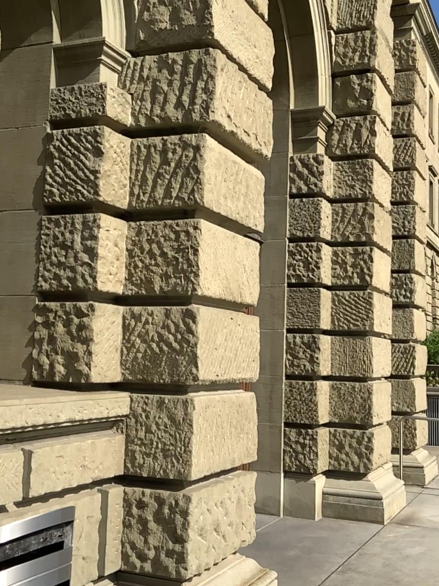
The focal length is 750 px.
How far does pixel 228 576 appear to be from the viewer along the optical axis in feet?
14.5

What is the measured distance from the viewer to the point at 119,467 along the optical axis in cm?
425

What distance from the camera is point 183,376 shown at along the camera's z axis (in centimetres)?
430

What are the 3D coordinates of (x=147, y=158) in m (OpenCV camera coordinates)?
(-0.42, -0.79, 4.39)

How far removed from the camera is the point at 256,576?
4572 millimetres

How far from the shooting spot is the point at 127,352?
428cm

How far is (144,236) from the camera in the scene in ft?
14.3

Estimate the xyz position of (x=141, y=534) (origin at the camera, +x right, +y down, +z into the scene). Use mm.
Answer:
(-429, 1325, 4222)

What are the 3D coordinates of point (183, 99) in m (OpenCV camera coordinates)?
(-0.22, -1.15, 4.41)

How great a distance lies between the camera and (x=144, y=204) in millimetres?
4358

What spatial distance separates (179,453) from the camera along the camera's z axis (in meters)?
4.29

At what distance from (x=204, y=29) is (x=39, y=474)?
266 centimetres

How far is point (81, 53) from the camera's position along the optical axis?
446 centimetres
